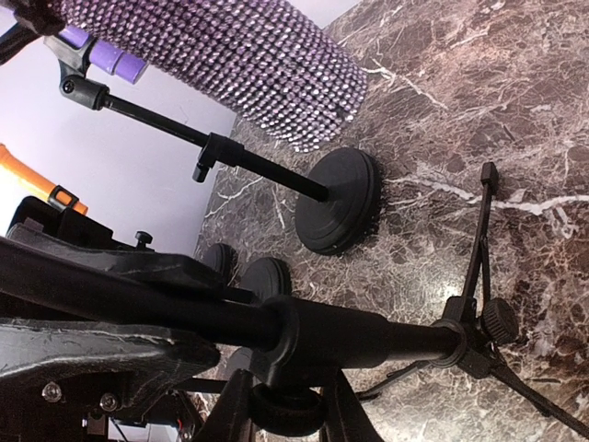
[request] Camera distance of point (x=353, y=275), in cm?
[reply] 27.4
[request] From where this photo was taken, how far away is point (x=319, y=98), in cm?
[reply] 8.1
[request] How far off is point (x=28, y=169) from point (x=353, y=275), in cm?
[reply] 50.9
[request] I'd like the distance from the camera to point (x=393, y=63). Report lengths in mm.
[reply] 310
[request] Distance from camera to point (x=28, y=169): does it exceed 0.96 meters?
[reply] no
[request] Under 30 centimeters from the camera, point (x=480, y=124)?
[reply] yes
